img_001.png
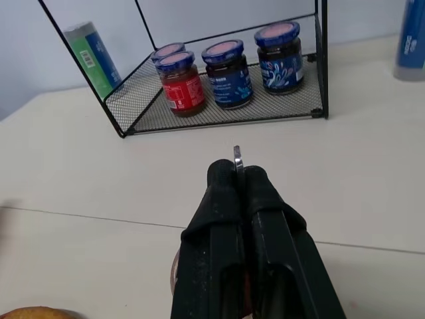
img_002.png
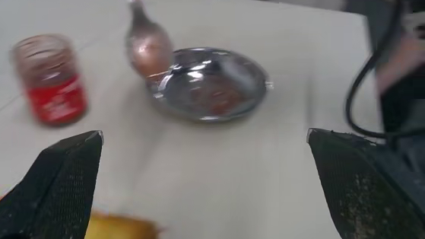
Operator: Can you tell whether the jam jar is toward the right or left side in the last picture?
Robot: left
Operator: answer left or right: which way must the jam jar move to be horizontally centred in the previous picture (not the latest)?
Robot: left
